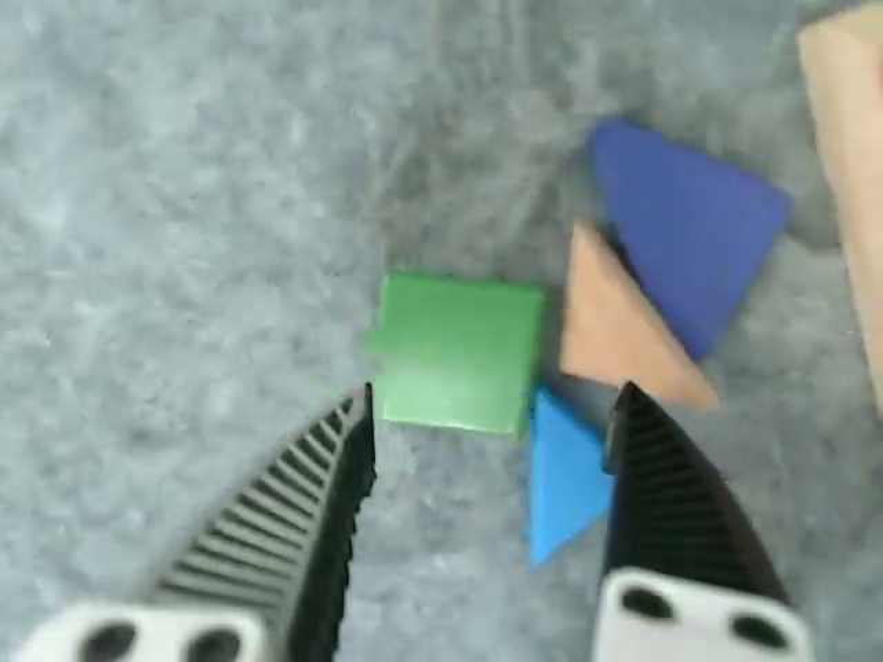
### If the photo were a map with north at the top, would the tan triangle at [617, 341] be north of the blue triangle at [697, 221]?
No

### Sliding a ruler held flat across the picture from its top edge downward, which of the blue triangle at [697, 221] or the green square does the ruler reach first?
The blue triangle

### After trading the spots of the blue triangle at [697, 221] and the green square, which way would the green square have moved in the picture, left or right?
Right

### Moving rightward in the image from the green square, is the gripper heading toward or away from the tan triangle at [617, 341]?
Toward

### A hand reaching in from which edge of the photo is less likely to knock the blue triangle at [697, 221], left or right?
Left

